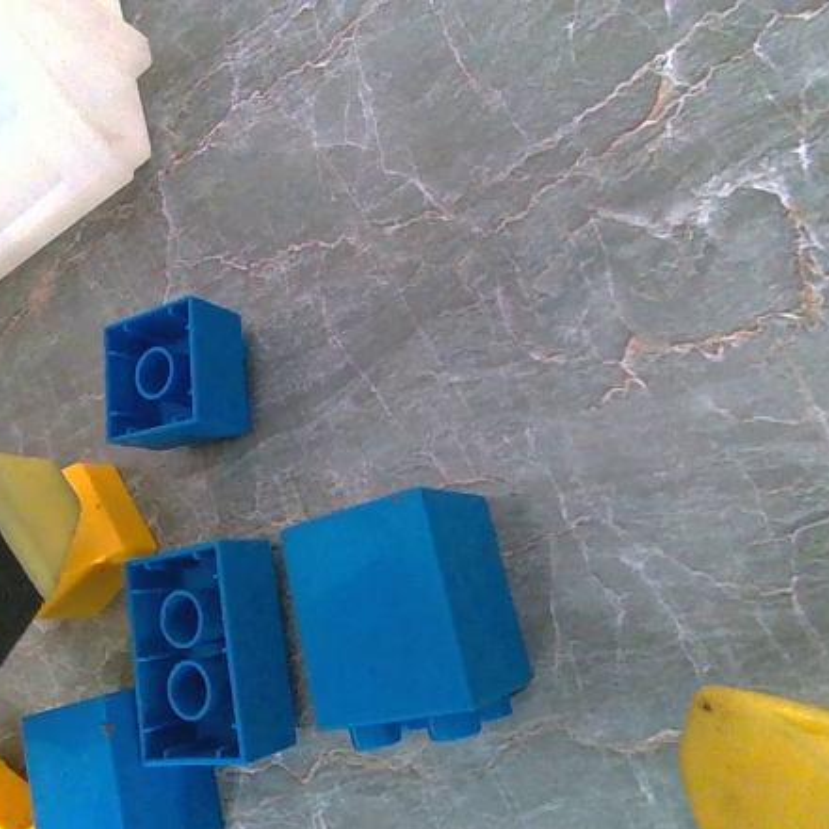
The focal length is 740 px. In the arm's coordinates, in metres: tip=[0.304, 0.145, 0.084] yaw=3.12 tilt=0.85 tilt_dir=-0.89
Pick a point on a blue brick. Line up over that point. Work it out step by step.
Blue brick: pixel (404, 611)
Going straight down, the gripper lands at: (439, 685)
Offset right in the image ≈ -0.006 m
Offset up in the image ≈ 0.012 m
Image right, in the arm's axes = (cos(yaw), sin(yaw)) = (cos(3.12), sin(3.12)) = (-1.000, 0.022)
Image up, in the arm's axes = (-sin(yaw), cos(yaw)) = (-0.022, -1.000)
Move = offset right × image right + offset up × image up = -0.006 × (-1.000, 0.022) + 0.012 × (-0.022, -1.000) = (0.006, -0.012) m
Target = tip + move = (0.304, 0.145) + (0.006, -0.012) = (0.310, 0.133) m
Length of the move = √(0.006² + (-0.012)²) = 0.013 m
Lined up before the move (within 0.02 m)? 0.013 < 0.02, so yes
